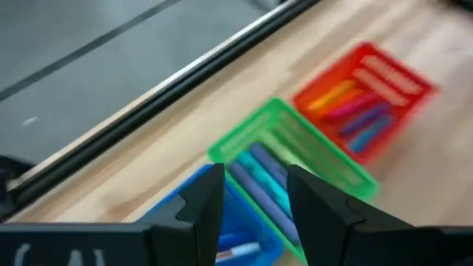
Prompt: Say the depth of the purple marker at (256, 192). (in cm)
Response: 28.5 centimeters

Prompt: How much lateral travel brings the tool tip in line with the blue marker at (360, 141)? (in cm)
Response: right 15.3 centimeters

Prompt: So if I just push forward from here, do I pass within 5 centimeters of the purple marker at (256, 192)?
Response: no

Prompt: sideways + vertical offset from gripper axis to the blue basket at (235, 220)
(in cm)
Response: left 1.4 centimeters, then down 13.7 centimeters

Prompt: fingertips to the blue basket at (235, 220), forward component along the gripper's pointing direction only? (in cm)
Response: 13.6 centimeters

Prompt: How far should I advance the hand so its fingertips are level with the blue marker at (360, 141)? (in cm)
Response: 20.2 centimeters

